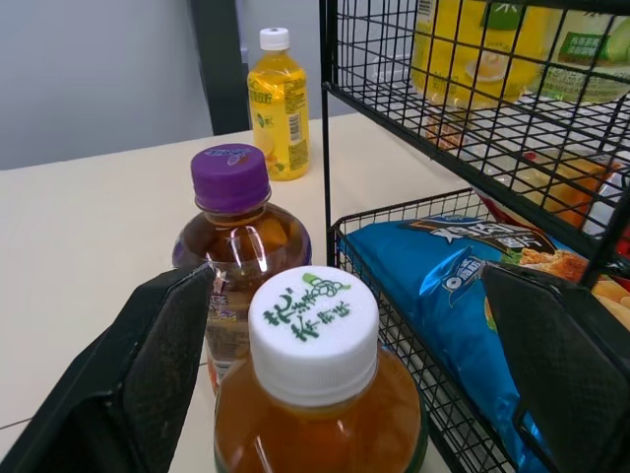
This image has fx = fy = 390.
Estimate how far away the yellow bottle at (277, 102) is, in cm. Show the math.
Actual span: about 15.5 cm
Edges: (273, 27), (282, 179)
Span in pixels = sqrt((282 - 273)^2 + (179 - 27)^2) = 152 px
Distance from the camera = focal length * actual span / span in pixels = 390 * 15.5 / 152 = 39.8 cm
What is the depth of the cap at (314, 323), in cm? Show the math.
Actual span: about 3.2 cm
Edges: (314, 266), (314, 406)
Span in pixels = 406 - 266 = 140 px
Distance from the camera = focal length * actual span / span in pixels = 390 * 3.2 / 140 = 8.9 cm
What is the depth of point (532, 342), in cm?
7.9
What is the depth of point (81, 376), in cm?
5.8
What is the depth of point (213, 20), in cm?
59.7
